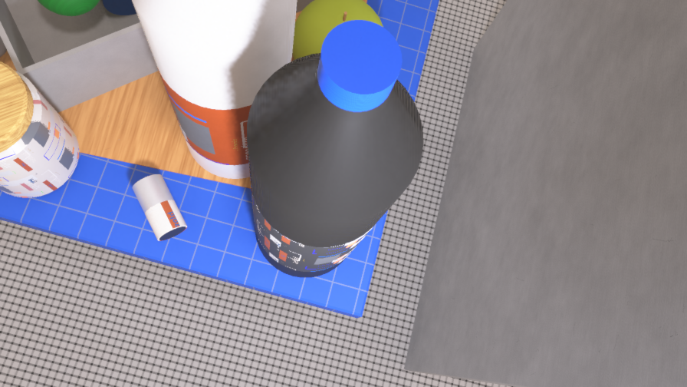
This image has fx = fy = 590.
Prompt: the camera and the spot at pixel x=26, y=117 less than 20 in apart?
A: Yes
B: No
Response: A

Prompt: the camera and the bottle at x=330, y=149 less than 14 in apart?
A: Yes
B: No
Response: A

Prompt: the camera and the battery at x=159, y=206 less than 40 in apart?
A: Yes
B: No
Response: A

Prompt: the camera and the spot at pixel x=664, y=362 less than 10 in apart?
A: Yes
B: No
Response: B

Prompt: the camera and the spot at pixel x=241, y=3 less than 20 in apart?
A: No
B: Yes
Response: B

Prompt: the camera and the spot at pixel x=189, y=81 less than 7.1 in apart?
A: No
B: Yes
Response: A

Prompt: Could you work out the distance between the bottle at x=330, y=149 and the battery at x=159, y=206?
A: 11 in
B: 7 in
Response: A

